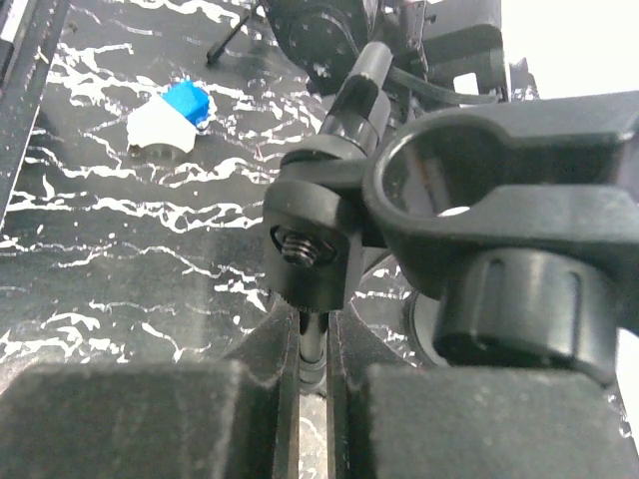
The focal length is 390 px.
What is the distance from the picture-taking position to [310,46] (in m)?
0.225

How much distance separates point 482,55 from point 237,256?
0.865 feet

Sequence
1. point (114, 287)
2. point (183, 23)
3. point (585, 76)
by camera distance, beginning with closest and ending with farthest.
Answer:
point (114, 287) → point (183, 23) → point (585, 76)

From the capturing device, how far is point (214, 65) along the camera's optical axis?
0.451 m

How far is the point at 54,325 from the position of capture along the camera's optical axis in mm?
305

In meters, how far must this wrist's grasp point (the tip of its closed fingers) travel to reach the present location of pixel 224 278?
0.237

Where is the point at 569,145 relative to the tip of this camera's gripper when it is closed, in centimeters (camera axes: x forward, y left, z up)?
(-9.3, -3.8, 3.4)

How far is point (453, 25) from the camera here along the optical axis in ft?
0.745

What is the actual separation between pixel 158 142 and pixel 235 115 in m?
0.093

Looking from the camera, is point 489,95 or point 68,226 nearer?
point 489,95

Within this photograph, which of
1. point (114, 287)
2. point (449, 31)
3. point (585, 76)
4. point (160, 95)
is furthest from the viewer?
point (585, 76)

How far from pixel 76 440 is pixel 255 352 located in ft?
0.185

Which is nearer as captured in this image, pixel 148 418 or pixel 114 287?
pixel 148 418

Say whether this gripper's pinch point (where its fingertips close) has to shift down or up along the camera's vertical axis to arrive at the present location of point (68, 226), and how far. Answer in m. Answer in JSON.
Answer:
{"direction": "up", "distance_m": 0.035}

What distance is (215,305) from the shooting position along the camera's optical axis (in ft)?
1.170

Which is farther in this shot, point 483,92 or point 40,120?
point 40,120

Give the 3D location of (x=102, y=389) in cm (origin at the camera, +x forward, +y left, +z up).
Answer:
(3.3, 1.8, -1.2)

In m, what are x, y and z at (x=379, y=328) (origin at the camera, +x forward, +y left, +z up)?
(0.101, -0.015, -0.022)

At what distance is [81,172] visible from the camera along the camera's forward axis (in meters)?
0.354

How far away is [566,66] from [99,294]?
0.766m

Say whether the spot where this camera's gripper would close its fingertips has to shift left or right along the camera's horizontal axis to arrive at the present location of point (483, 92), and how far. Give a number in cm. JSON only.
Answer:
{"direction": "right", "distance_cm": 10.3}

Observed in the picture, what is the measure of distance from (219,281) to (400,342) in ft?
0.976

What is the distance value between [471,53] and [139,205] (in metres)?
0.301

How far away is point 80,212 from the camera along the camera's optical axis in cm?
34.2

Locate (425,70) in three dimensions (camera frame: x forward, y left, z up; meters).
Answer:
(0.241, -0.066, 0.107)

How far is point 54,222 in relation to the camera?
33.1 centimetres

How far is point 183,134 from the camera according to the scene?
38.2 cm
